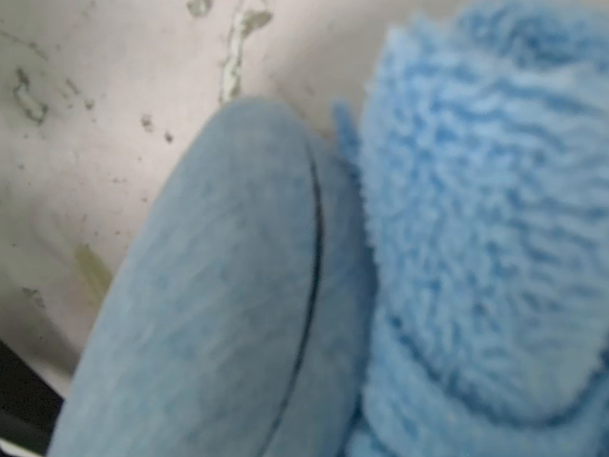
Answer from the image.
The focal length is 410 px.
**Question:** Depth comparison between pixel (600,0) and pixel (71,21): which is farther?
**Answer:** pixel (71,21)

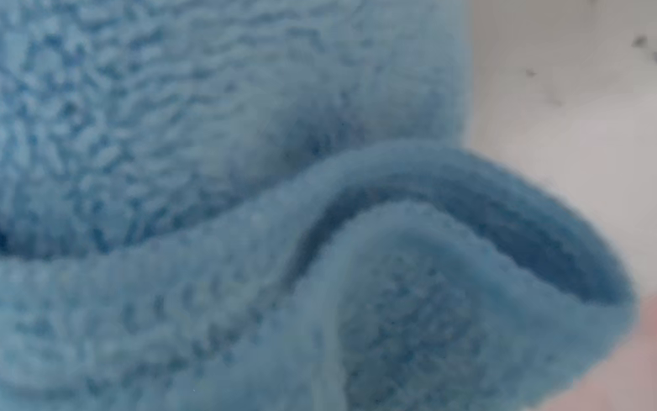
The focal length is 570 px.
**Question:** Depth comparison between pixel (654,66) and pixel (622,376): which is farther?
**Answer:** pixel (622,376)

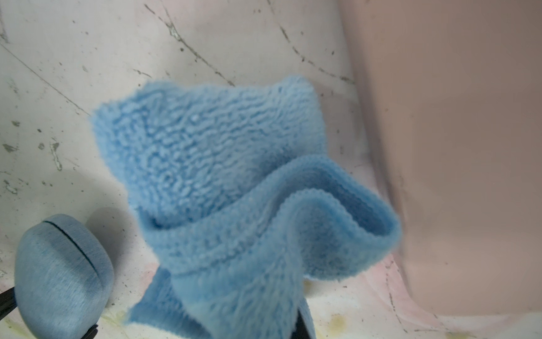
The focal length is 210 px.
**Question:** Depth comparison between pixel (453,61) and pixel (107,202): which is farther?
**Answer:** pixel (107,202)

